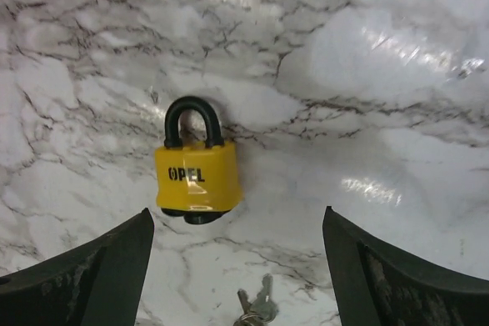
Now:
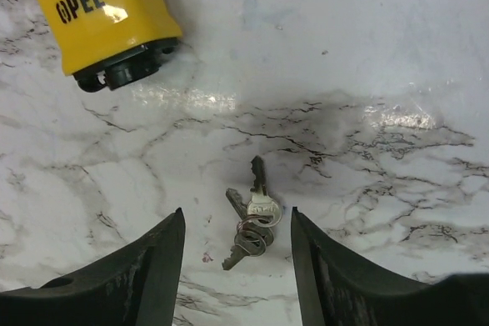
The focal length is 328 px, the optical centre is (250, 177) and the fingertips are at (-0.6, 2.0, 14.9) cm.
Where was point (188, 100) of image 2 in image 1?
[230, 228]
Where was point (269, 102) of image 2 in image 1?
[287, 245]
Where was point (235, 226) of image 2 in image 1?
[238, 316]
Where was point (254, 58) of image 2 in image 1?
[284, 218]
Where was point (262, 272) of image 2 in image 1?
out of view
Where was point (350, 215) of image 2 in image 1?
out of view
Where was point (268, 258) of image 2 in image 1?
out of view
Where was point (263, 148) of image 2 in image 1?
[274, 270]
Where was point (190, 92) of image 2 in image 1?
[233, 223]
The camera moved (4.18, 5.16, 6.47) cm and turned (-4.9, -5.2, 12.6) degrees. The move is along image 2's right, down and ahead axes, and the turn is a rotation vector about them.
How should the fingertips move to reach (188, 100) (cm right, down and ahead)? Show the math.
In image 1: (230, 228)
Lens distortion: small
With the camera's turn undone = (230, 228) rotated by (4.9, 5.2, -12.6) degrees = (268, 200)
Disparity in y = 200 - 100 = 100 px
Pixels from centre = 200 - 177 = 23 px
Depth = (focal length * move down - pixels from centre * move ahead) / disparity = (328 * 5.16 - 23 * 6.47) / 100 = (1692.48 - 148.81) / 100 = 1543.67 / 100 = 15.4 cm
Right of the camera = (x - centre x) * depth / focal length = (188 - 250) * 15.4 / 328 = -2.9 cm
Down from the camera = (y - centre y) * depth / focal length = (100 - 177) * 15.4 / 328 = -3.6 cm
From the fingertips = (right, down, depth) - fingertips = (-2.9, -3.6, 15.4) - (-0.6, 2.0, 14.9) = (-2.3, -5.6, 0.5) cm
Between the fingers? no
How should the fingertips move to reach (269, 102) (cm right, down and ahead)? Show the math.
In image 1: (287, 245)
Lens distortion: small
With the camera's turn undone = (287, 245) rotated by (4.9, 5.2, -12.6) degrees = (328, 204)
Disparity in y = 204 - 102 = 102 px
Pixels from centre = 204 - 177 = 27 px
Depth = (focal length * move down - pixels from centre * move ahead) / disparity = (328 * 5.16 - 27 * 6.47) / 102 = (1692.48 - 174.69) / 102 = 1517.79 / 102 = 14.9 cm
Right of the camera = (x - centre x) * depth / focal length = (269 - 250) * 14.9 / 328 = 0.9 cm
Down from the camera = (y - centre y) * depth / focal length = (102 - 177) * 14.9 / 328 = -3.4 cm
From the fingertips = (right, down, depth) - fingertips = (0.9, -3.4, 14.9) - (-0.6, 2.0, 14.9) = (1.5, -5.4, 0.0) cm
Between the fingers? no
